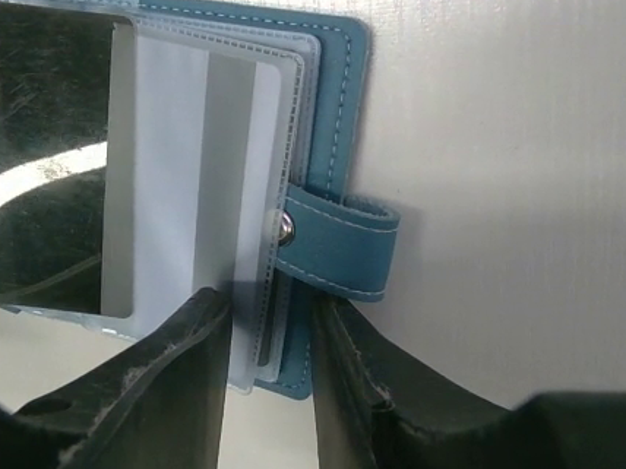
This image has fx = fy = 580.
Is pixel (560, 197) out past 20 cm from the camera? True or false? False
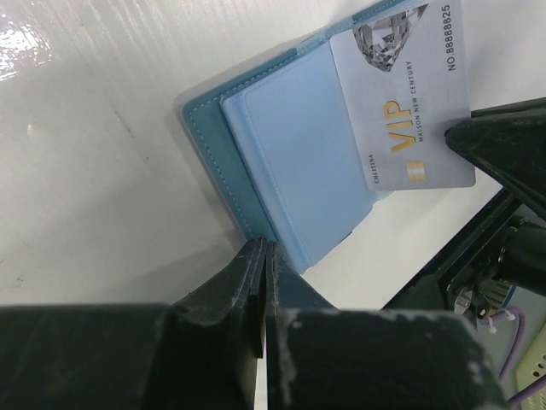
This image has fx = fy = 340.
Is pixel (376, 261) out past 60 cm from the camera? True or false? False
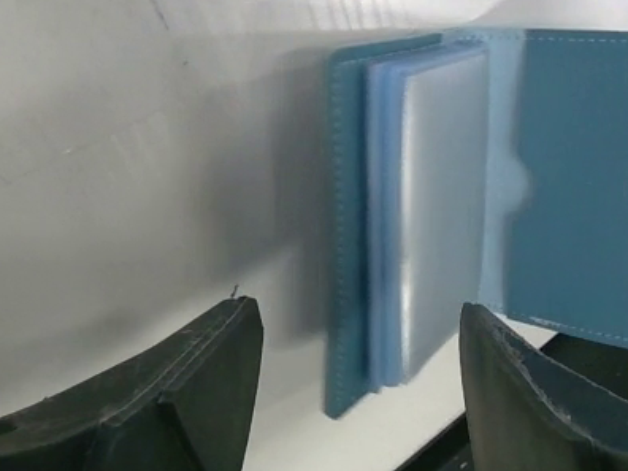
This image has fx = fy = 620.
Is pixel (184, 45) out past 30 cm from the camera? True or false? False
